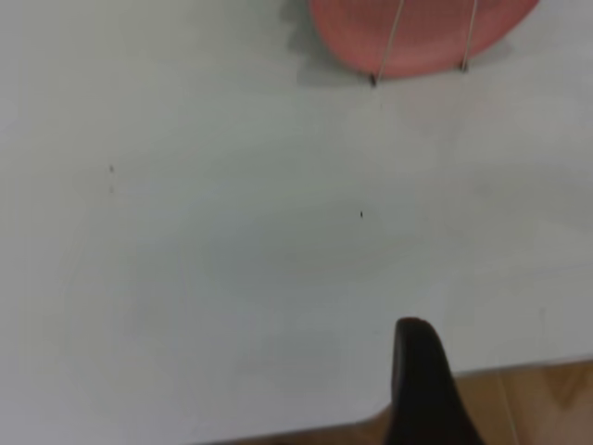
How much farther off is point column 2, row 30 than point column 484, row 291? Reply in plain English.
About 121 mm.

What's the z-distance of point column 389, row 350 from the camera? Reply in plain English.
It's about 422 mm away.

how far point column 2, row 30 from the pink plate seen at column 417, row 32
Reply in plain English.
Around 399 mm, point to point.

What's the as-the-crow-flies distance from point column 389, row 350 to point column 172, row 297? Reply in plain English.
That's roughly 172 mm.

